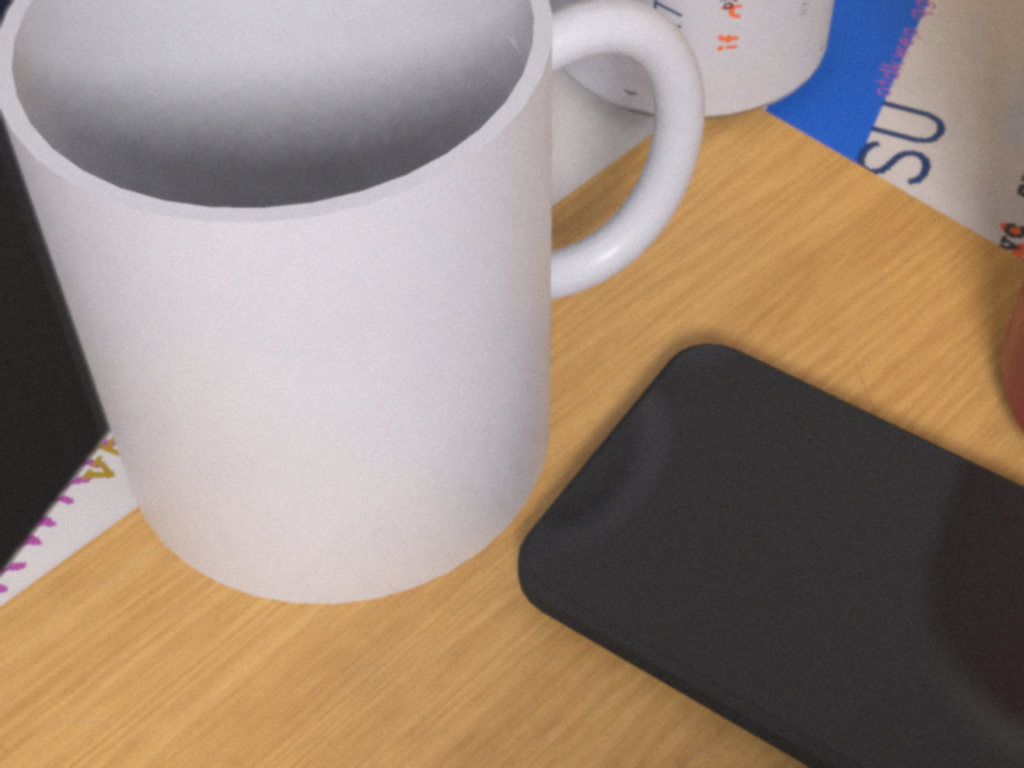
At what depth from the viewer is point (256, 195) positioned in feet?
1.103

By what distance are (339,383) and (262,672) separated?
7.1 cm

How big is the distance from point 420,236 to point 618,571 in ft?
0.300

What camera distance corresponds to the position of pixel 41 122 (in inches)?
10.55

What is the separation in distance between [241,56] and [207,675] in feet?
0.395

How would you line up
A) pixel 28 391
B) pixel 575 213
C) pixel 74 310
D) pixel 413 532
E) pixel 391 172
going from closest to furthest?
1. pixel 74 310
2. pixel 413 532
3. pixel 391 172
4. pixel 575 213
5. pixel 28 391

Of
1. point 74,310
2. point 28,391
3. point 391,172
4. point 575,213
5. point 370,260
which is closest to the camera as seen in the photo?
point 370,260

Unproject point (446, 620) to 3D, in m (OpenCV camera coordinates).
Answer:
(-0.013, 0.046, 0.303)

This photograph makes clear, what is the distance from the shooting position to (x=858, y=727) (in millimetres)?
278

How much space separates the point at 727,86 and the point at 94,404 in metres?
1.211

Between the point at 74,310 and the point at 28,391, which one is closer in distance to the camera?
the point at 74,310

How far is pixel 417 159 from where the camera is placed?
328mm

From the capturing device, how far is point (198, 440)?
0.271 m

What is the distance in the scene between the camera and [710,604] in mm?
295

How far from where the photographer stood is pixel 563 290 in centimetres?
32.5

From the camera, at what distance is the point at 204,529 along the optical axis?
295 millimetres

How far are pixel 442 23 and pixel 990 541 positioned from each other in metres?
0.145

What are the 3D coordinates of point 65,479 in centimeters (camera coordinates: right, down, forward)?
(-28.8, 6.2, 101.1)

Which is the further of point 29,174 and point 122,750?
point 122,750

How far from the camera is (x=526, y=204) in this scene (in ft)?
0.847

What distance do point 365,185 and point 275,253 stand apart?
11.0cm

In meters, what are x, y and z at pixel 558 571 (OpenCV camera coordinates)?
(0.009, 0.036, 0.300)
